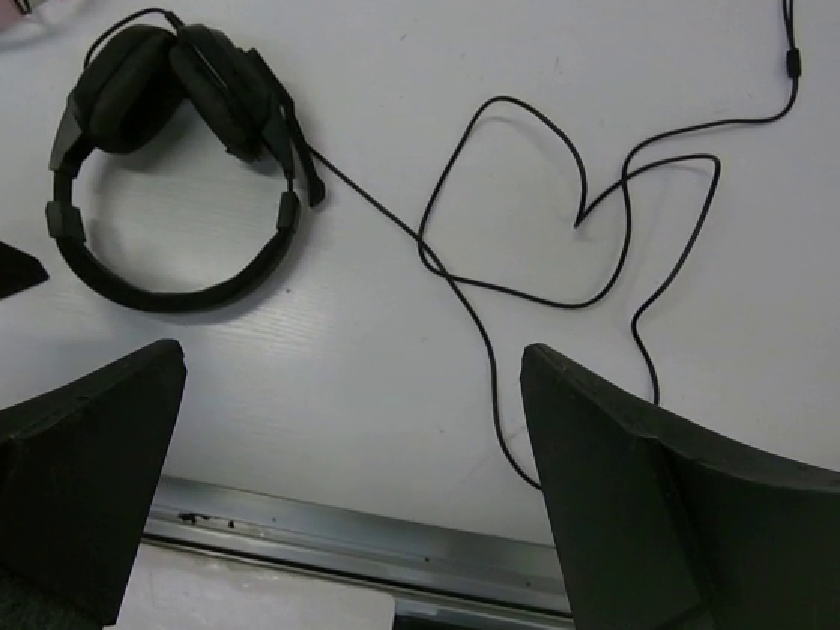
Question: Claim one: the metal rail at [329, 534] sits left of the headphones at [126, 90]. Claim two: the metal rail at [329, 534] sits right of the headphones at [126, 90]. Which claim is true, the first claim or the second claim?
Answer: the second claim

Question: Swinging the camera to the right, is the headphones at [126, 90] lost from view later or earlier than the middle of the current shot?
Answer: earlier

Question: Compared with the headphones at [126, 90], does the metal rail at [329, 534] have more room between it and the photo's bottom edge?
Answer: no

